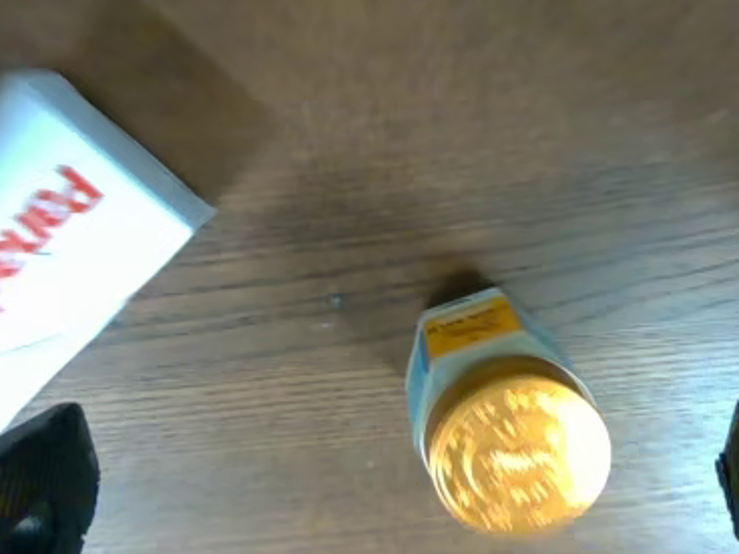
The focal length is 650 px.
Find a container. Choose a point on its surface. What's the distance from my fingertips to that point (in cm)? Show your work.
Where the fingertips would meet: at (410, 437), depth ≈ 9.5 cm
Container: at (505, 418), depth ≈ 13.6 cm
Ahead = object depth − fingertip depth = 13.6 − 9.5 = 4.1 cm
Right of the fingertips ≈ 1.9 cm
Down from the fingertips ≈ 1.1 cm
Straight-line distance = √(ahead² + right² + down²) = √(4.1² + 1.9² + 1.1²) = 4.7 cm
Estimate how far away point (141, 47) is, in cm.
16.5
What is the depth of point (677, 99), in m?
0.18
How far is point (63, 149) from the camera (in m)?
0.14
